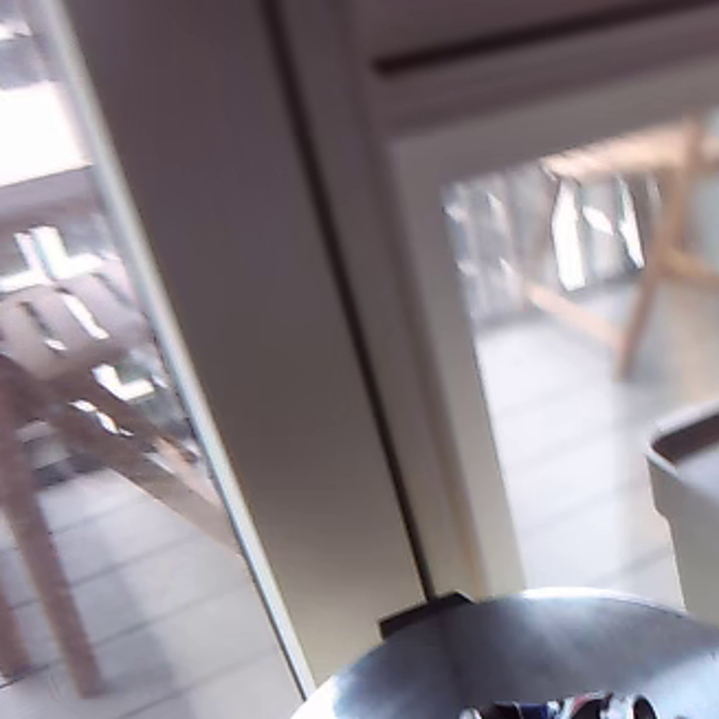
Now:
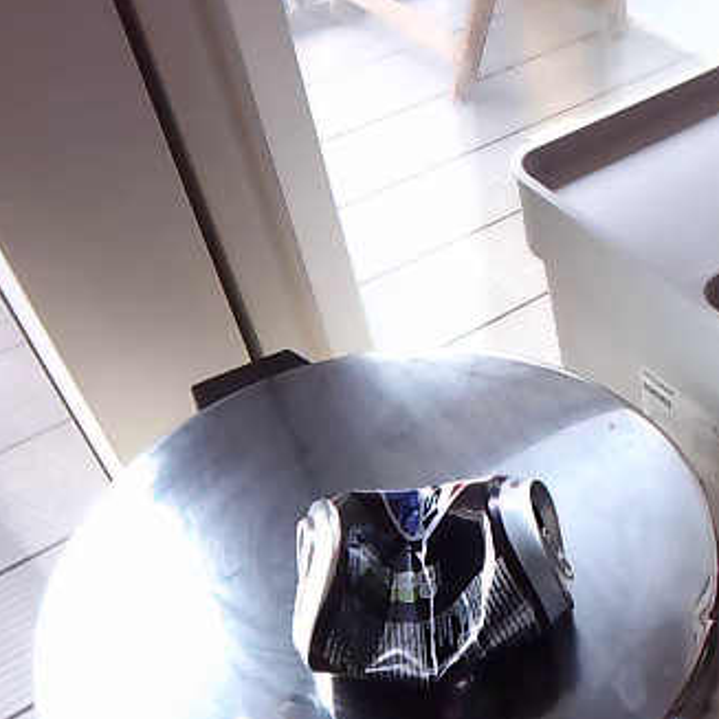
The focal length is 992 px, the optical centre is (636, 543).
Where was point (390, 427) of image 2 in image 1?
[531, 655]
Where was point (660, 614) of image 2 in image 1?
out of view
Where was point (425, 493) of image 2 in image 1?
[552, 706]
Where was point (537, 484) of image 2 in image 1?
[642, 700]
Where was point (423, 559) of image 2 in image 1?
out of view
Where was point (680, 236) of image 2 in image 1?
out of view
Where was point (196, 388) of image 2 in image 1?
[382, 622]
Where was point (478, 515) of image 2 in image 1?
out of view
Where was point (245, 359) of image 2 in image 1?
[421, 598]
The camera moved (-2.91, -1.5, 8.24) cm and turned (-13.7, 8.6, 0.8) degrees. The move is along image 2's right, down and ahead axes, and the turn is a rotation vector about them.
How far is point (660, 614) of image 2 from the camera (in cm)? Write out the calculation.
Match in image 1: out of view, so can't triangulate
Depth by eye ≈ 40.9 cm
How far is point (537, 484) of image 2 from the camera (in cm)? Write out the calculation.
Match in image 1: (642, 700)
Lens distortion: small
Without the rotation = (642, 700) rotated by (13.7, -8.6, -0.8) degrees = (493, 462)
Shift in x = 493 - 537 = -44 px
Pixels from centre = 493 - 636 = -143 px
Depth = (focal length · move right - pixels from centre · move ahead) / shift = (992 · (-2.91) - (-143) · 8.24) / (-44) = (-2886.72 - (-1178.32)) / (-44) = -1708.4 / (-44) = 38.8 cm
